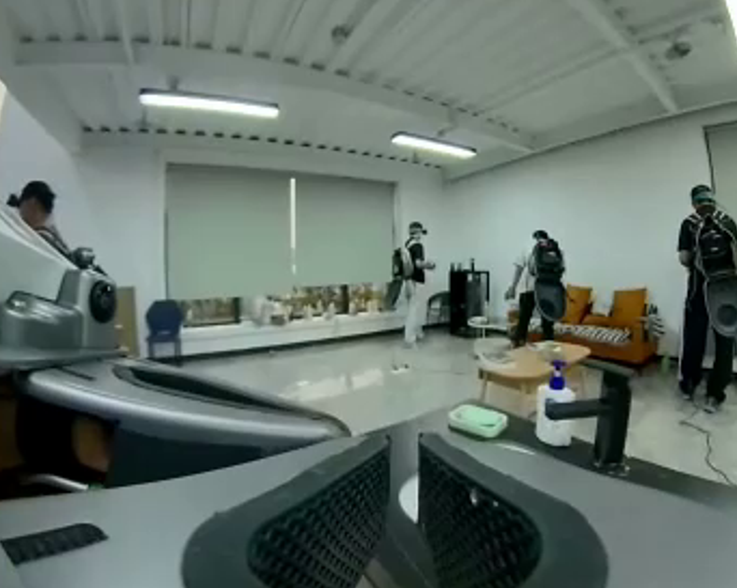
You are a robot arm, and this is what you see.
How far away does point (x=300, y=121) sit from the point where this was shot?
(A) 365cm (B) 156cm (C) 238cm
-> (A)
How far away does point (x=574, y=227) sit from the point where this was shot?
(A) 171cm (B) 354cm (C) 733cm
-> (B)
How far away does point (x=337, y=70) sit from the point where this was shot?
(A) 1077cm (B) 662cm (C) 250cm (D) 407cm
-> (C)
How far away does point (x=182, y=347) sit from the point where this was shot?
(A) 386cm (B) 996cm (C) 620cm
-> (A)
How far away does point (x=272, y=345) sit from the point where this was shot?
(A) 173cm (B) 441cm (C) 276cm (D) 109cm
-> (B)
